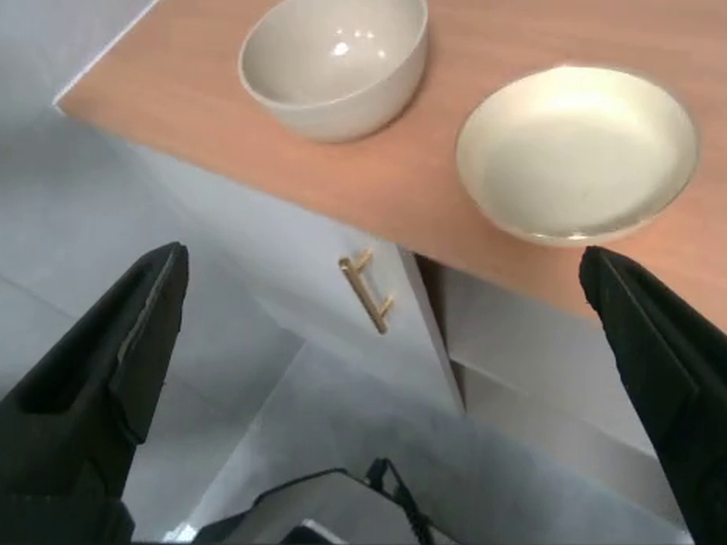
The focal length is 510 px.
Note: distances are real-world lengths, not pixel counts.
point-to-point distance the point at (428, 492)–the point at (423, 93) ... 81 cm.
point-to-point distance the point at (276, 58)–the point at (431, 180) ... 17 cm.
point-to-point distance the point at (442, 57)–the point at (348, 27) ... 8 cm.
the point at (431, 180) camera range ... 36 cm.
depth order the point at (276, 58) vs the point at (428, 492) - farther ... The point at (428, 492).
the point at (348, 27) distance from lens ... 43 cm.
the point at (488, 530) to the point at (442, 57) depth separation ... 51 cm.
the point at (423, 93) depth ... 41 cm.
